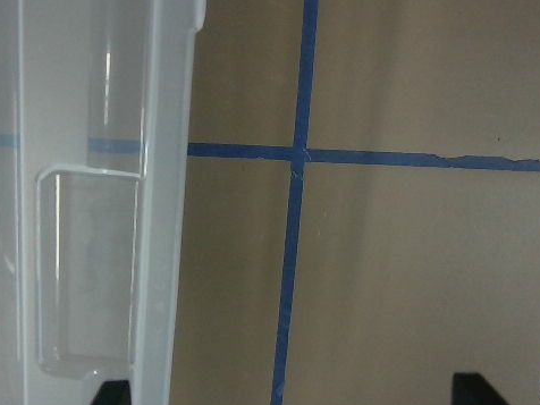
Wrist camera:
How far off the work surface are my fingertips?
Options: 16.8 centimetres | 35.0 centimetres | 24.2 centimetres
24.2 centimetres
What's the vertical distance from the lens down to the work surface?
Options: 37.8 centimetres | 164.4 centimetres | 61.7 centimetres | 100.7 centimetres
37.8 centimetres
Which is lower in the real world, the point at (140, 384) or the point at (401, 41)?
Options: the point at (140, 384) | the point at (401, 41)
the point at (401, 41)
